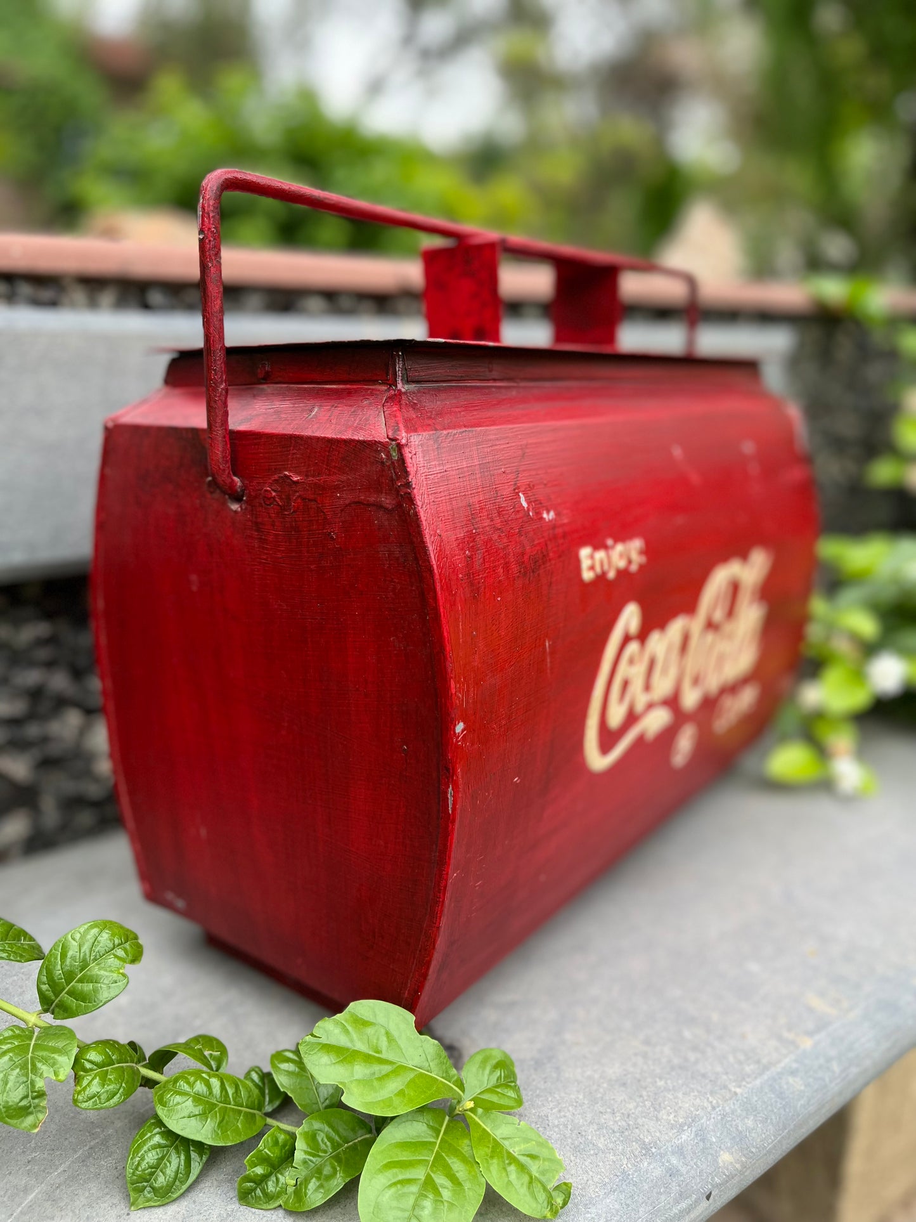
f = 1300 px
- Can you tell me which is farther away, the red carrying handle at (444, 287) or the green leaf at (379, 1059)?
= red carrying handle
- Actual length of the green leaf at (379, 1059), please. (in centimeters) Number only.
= 7.1
